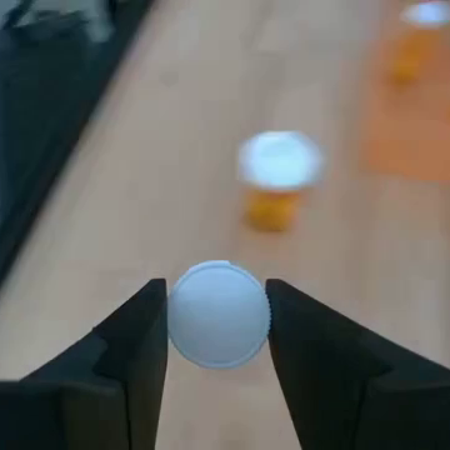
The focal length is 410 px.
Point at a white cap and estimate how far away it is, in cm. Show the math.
Location: (219, 308)
Edge pixels: (218, 261), (218, 368)
Span in the image = 368 - 261 = 107 px
Real span ≈ 2.5 cm
Distance = focal length * real span / span in the image = 410 * 2.5 / 107 = 9.6 cm
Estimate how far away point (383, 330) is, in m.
0.260
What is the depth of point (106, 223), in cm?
31.3
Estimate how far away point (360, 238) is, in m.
0.293
